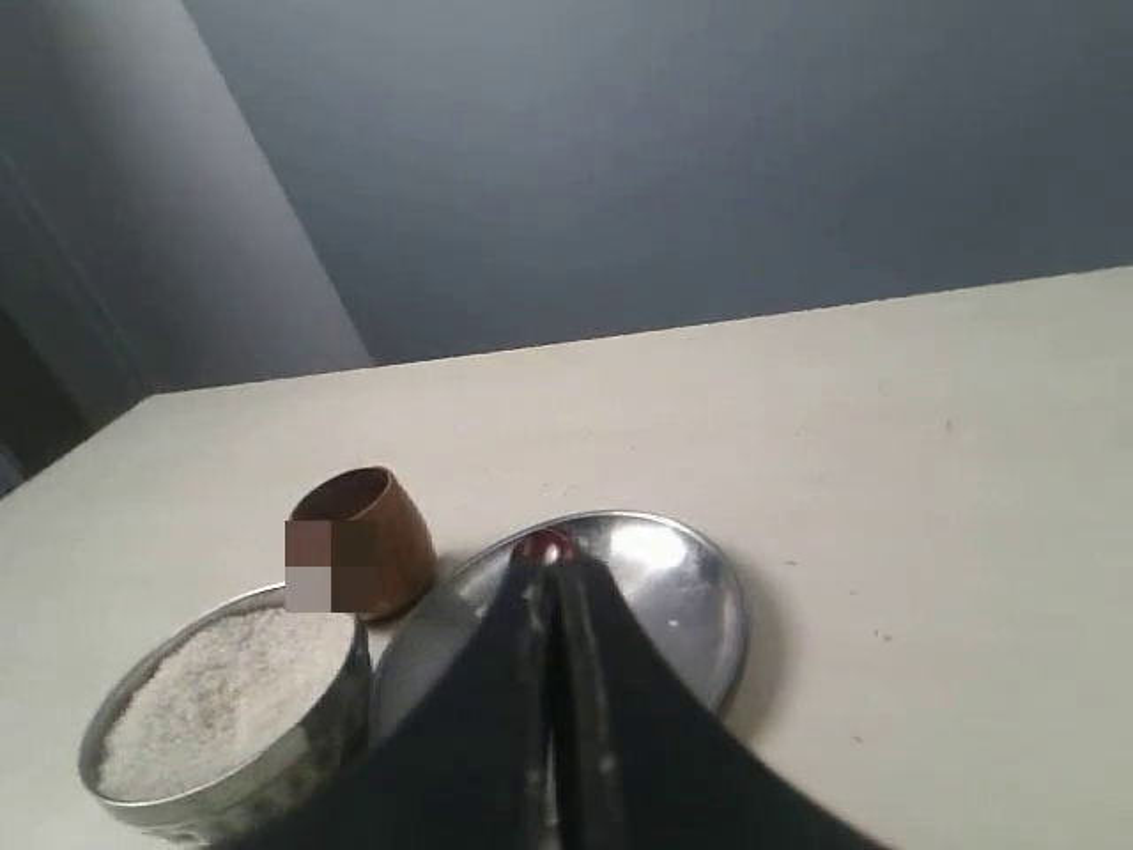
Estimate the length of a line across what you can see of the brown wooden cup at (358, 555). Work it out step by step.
True size ≈ 9.3 cm
Endpoints: (322, 483), (388, 615)
Apparent size = √((388 − 322)² + (615 − 483)²) = 148 px
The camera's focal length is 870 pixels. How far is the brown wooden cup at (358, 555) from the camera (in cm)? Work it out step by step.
Depth = focal length × true size / apparent size = 870 × 9.3 / 148 = 54.7 cm
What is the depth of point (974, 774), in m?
0.34
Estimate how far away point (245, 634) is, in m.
0.47
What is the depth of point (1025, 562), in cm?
41.7
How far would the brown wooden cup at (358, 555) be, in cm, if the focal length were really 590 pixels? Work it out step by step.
Depth = focal length × true size / apparent size = 590 × 9.3 / 148 = 37.1 cm
